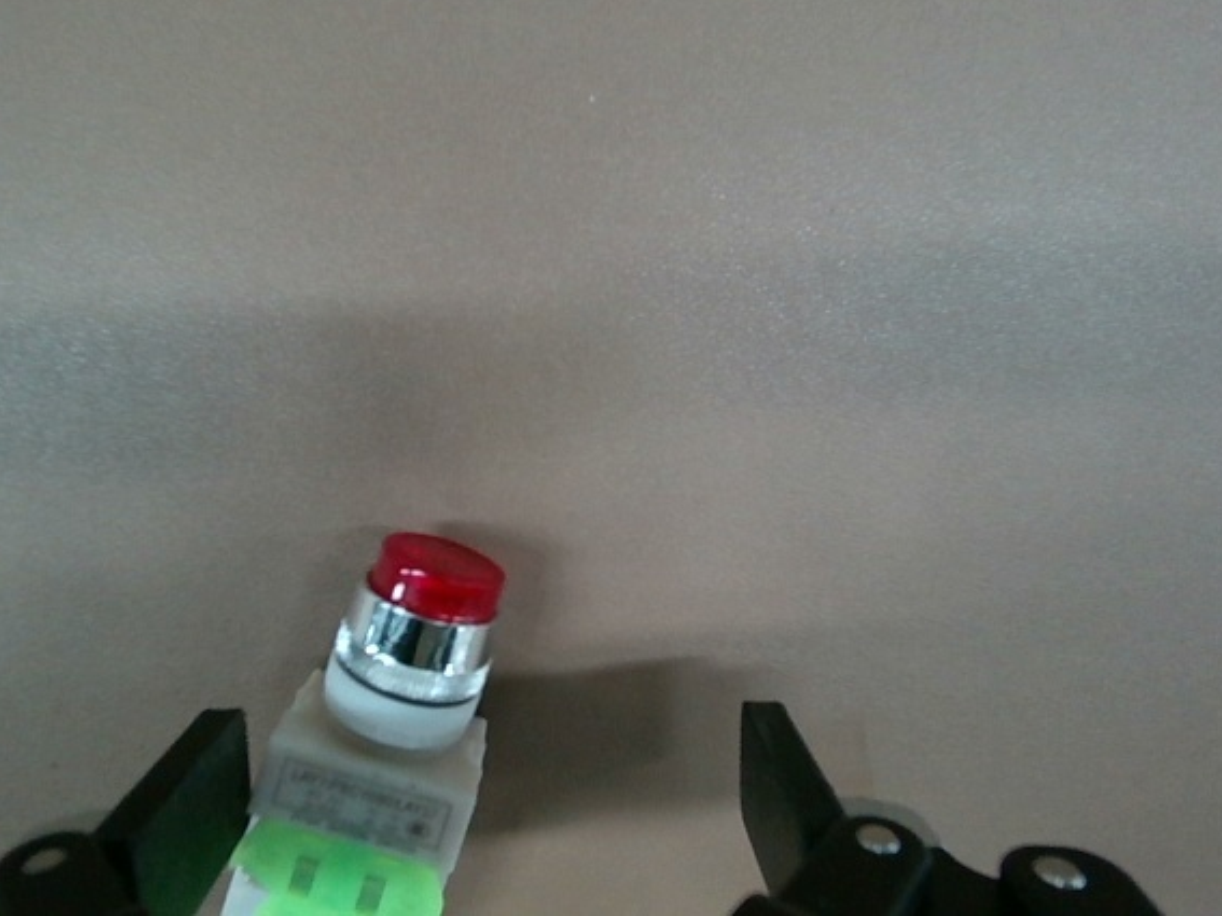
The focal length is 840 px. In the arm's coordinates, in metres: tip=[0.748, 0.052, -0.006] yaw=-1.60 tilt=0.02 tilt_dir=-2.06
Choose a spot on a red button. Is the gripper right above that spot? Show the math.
Red button: at (432, 576)
Spot straight below the gripper: (499, 723)
Gap right in the picture ≈ -0.010 m
Gap up in the picture ≈ 0.035 m
Picture right, in the arm's axes = (cos(yaw), sin(yaw)) = (cos(-1.60), sin(-1.60)) = (-0.029, -1.000)
Picture up, in the arm's axes = (-sin(yaw), cos(yaw)) = (1.000, -0.029)
Move = gap right · picture right + gap up · picture up = -0.010 · (-0.029, -1.000) + 0.035 · (1.000, -0.029) = (0.035, 0.009) m
Target = tip + move = (0.748, 0.052) + (0.035, 0.009) = (0.783, 0.061) m
Distance to move = √(0.035² + 0.009²) = 0.036 m
Lined up (within 0.02 m)? 0.036 ≥ 0.02, so no
